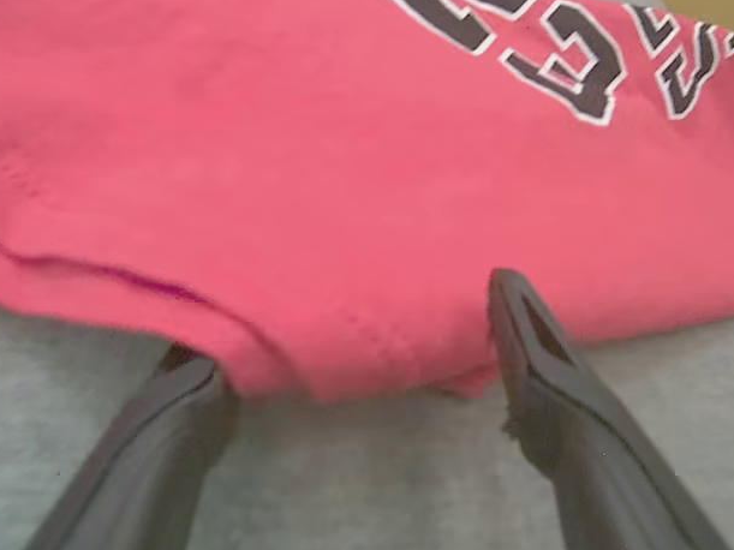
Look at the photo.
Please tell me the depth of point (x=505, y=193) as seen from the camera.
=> 15.6 cm
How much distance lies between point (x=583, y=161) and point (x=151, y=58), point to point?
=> 12.9 cm
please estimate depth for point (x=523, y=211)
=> 15.4 cm
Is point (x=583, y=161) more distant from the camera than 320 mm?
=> no
